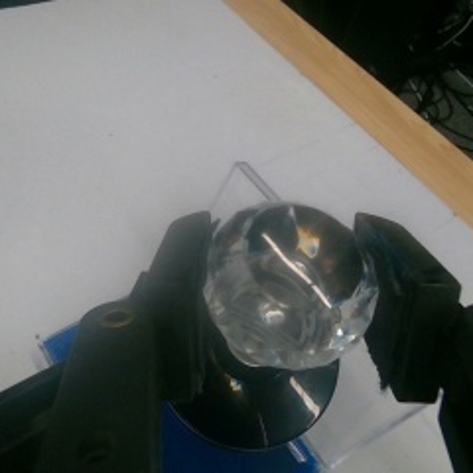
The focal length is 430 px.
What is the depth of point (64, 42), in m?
0.39
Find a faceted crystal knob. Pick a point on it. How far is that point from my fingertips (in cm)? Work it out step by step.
Where the fingertips would meet: pixel (281, 261), depth: about 11.2 cm
Faceted crystal knob: pixel (290, 284), depth: about 8.8 cm
Forward = object depth - fingertip depth = 8.8 - 11.2 = -2.4 cm
Right of the fingertips: about 0.0 cm
Down from the fingertips: about 0.3 cm
Distance = sqrt(forward^2 + right^2 + down^2) = sqrt((-2.4)^2 + 0.0^2 + 0.3^2) = 2.4 cm
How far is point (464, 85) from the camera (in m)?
1.76
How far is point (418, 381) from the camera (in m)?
0.08
